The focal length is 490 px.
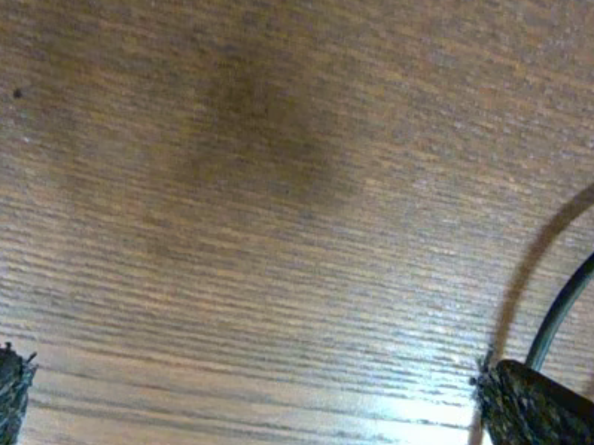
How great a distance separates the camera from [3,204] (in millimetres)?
115

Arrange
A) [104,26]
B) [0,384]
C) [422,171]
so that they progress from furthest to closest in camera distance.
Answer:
[422,171] > [104,26] > [0,384]

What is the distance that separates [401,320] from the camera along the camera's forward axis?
13.9cm

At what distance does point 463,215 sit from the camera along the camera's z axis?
0.438ft

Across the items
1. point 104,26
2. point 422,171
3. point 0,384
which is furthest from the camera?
point 422,171

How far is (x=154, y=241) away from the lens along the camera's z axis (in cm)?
12.3

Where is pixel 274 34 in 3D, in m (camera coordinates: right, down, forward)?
(-0.005, -0.045, 0.115)

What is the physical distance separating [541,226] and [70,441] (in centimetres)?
14.5

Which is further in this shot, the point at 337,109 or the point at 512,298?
the point at 512,298

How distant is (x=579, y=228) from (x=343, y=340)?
7.3cm

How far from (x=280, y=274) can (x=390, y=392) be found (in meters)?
0.050

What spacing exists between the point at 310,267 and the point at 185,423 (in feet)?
0.189

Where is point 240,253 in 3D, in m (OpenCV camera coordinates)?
(-0.015, 0.008, 0.127)

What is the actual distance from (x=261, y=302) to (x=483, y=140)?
0.073 meters

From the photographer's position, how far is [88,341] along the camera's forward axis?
0.416ft

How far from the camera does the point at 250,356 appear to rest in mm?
135

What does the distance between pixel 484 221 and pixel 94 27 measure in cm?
11.1

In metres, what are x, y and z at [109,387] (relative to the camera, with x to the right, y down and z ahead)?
(-0.052, 0.046, 0.131)

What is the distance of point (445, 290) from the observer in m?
0.138

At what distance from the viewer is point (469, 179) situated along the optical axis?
0.131 m

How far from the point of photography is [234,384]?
136mm

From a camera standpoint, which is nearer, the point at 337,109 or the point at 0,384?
the point at 0,384

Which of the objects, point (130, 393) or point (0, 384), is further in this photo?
point (130, 393)
